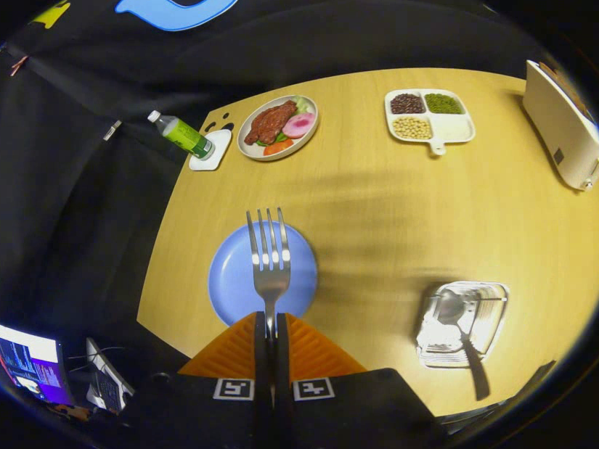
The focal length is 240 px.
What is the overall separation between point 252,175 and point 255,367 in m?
0.471

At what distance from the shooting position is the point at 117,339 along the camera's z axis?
2.405ft

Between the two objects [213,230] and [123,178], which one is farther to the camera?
[123,178]

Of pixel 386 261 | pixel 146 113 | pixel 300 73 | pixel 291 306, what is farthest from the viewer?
pixel 146 113

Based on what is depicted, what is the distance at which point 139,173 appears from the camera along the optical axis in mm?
828

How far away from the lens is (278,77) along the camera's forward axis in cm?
58.2

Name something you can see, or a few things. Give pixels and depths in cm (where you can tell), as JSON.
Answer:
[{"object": "screen", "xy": [28, 363]}, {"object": "green bottle", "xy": [180, 134], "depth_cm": 50.3}, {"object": "silver fork", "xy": [271, 281]}, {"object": "wire cutlery holder", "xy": [463, 323]}, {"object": "round blue plate", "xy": [238, 280], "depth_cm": 40.4}, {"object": "wooden table", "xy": [384, 199], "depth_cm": 34.9}]

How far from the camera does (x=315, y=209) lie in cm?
39.9

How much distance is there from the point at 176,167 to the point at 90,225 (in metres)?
0.493

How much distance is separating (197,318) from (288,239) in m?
0.276

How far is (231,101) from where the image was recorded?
2.340ft

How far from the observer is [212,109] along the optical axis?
75.9cm

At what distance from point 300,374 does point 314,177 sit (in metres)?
0.388

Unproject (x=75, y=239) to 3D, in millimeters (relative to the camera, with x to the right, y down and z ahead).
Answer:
(-882, 73, 629)

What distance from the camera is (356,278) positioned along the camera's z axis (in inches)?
12.77

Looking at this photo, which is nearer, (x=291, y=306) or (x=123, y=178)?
(x=291, y=306)

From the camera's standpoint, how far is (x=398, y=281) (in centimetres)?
29.7

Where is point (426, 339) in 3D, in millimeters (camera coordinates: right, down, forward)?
(161, 159, 230)
